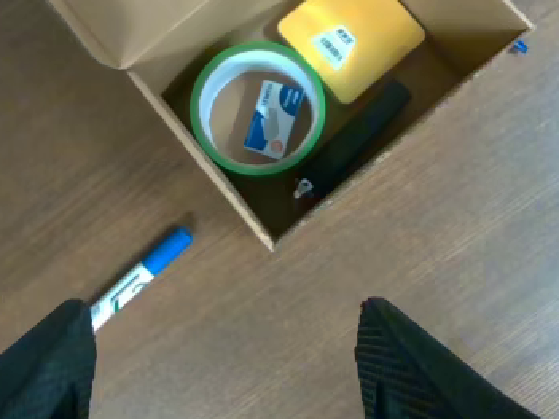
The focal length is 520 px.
<question>How far forward must the end effector still travel before its fingertips draw level with the green tape roll seen at (250, 58) (inches)? Round it.</question>
<answer>11 inches.</answer>
<question>Figure out whether the green tape roll seen at (250, 58) lies left or right of the hand.</question>
<answer>Right.</answer>
<question>how far to the blue-capped marker seen at (172, 246) from the fingertips
Measure in inches. Round it.</question>
<answer>11 inches.</answer>
